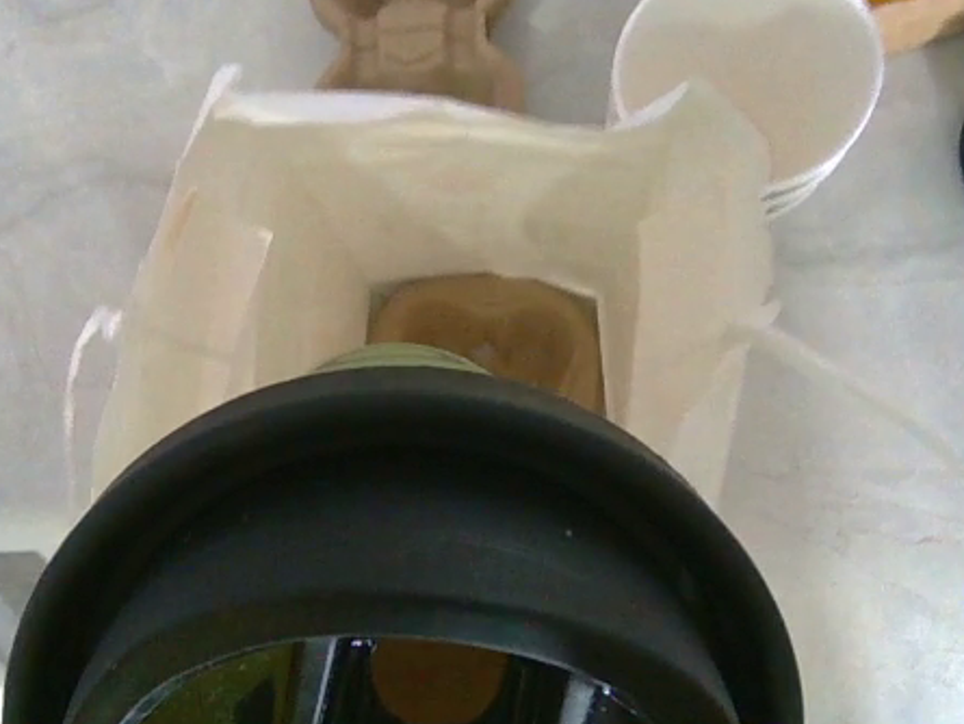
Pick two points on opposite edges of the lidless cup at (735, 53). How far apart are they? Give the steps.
Physical size ≈ 8.7 cm
Endpoints: (642, 1), (865, 127)
Size in pixels = sqrt((865 - 642)^2 + (127 - 1)^2) = 256 px
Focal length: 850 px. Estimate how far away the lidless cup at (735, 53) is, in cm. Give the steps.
Depth = focal length * physical size / size in pixels = 850 * 8.7 / 256 = 28.9 cm
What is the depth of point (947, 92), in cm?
41.0
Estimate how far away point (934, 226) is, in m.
0.408
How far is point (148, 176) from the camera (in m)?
0.482
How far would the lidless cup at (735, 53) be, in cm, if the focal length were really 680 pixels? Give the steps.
Depth = focal length * physical size / size in pixels = 680 * 8.7 / 256 = 23.1 cm
